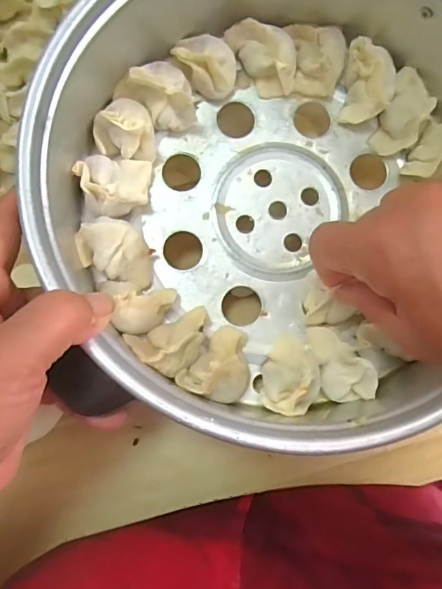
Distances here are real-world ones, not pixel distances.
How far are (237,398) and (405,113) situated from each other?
0.205 m

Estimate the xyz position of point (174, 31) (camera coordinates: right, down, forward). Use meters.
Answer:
(-0.028, -0.161, 0.296)

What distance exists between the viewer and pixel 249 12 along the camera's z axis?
309mm

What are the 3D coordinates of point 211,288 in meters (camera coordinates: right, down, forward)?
(-0.006, -0.004, 0.304)

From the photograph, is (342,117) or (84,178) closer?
(84,178)

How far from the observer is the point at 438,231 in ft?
0.604

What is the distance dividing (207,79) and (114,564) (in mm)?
265

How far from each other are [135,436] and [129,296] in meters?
0.094

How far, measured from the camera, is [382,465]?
0.298 m

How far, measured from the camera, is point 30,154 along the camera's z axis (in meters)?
0.221

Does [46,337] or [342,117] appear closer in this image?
[46,337]

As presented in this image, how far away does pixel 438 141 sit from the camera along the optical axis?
30.1 cm

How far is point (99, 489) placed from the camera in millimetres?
297

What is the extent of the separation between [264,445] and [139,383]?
0.060m

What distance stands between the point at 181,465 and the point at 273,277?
0.128 metres

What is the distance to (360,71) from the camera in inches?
11.78

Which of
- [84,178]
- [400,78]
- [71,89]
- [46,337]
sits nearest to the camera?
[46,337]

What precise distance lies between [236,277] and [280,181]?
0.069 m

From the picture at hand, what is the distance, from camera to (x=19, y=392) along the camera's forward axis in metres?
0.182

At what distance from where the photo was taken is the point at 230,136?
314mm

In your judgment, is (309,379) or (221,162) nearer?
(309,379)

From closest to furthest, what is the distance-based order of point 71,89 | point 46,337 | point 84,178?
point 46,337 → point 71,89 → point 84,178

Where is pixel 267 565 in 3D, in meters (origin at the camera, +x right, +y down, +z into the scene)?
(0.019, 0.109, 0.199)
